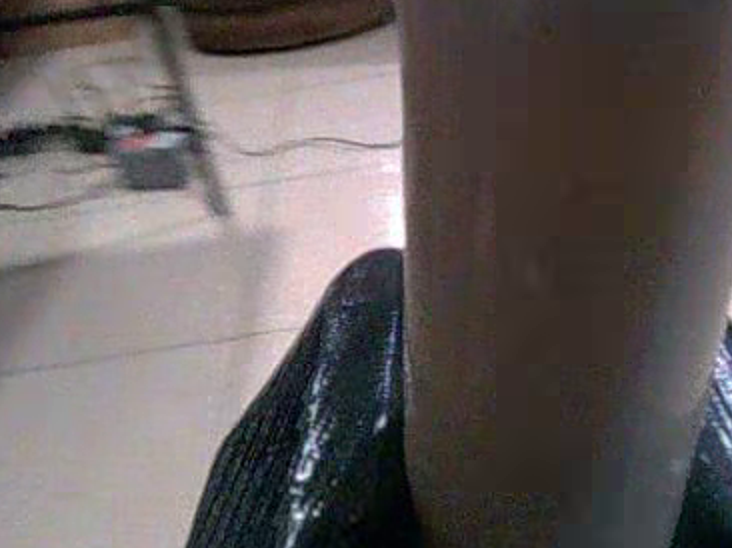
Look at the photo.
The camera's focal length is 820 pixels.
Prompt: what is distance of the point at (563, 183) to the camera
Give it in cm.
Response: 6.1 centimeters

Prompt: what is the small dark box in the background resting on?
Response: it looks like it's resting on the pale tiled floor.

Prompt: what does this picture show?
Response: a blurry close-up of a big brownish-grey upright surface with shiny black ribbed parts at its sides, over a pale floor with cables and a small dark box.

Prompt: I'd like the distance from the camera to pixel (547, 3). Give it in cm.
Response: 5.7 centimeters

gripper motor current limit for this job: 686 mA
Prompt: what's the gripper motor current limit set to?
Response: it's set to 686 mA.

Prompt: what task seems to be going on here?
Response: it looks like the gripper is holding or closing in on a large brownish-grey object, but the exact task isn't clear.

